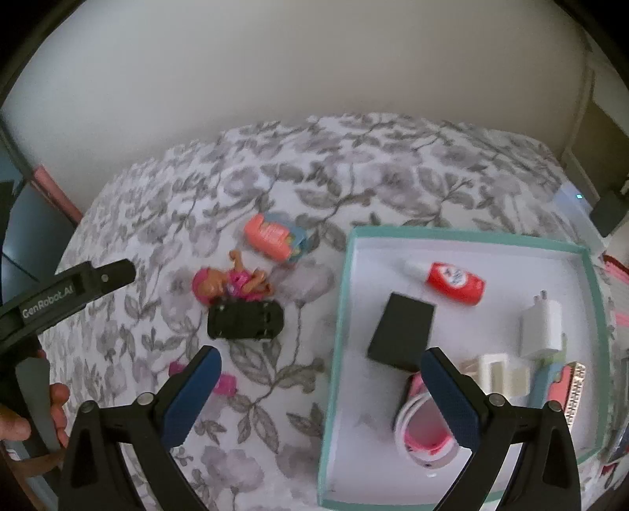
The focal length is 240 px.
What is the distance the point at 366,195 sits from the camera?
0.26m

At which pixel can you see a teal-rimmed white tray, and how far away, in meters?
(340,315), 0.178 meters

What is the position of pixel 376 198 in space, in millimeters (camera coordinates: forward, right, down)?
(260, 65, -90)

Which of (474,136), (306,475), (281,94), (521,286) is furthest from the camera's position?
(281,94)

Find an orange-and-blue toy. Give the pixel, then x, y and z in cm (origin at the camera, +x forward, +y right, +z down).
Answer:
[273, 239], at (23.5, -4.5, -3.8)

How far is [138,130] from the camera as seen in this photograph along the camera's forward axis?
46.0cm

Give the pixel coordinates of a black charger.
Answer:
[401, 332]

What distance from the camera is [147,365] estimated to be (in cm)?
22.0

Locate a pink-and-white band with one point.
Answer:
[421, 432]

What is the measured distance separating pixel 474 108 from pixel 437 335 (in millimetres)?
440

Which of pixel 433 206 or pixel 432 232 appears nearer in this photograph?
pixel 432 232

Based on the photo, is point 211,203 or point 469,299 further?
point 211,203

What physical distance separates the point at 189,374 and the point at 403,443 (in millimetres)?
136

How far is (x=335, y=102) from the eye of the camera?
38.0 cm

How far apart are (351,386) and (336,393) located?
0.02 m

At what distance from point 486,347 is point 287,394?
0.573ft

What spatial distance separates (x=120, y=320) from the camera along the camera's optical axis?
0.850ft

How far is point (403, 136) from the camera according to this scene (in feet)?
1.01

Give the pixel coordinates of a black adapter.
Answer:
(609, 212)

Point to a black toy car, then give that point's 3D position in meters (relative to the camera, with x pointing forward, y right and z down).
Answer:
(246, 320), at (0.198, -0.062, 0.037)

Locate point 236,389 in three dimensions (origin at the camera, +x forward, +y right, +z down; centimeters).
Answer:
(19.4, -7.4, 10.2)

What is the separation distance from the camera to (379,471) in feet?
0.46

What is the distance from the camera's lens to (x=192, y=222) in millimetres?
309
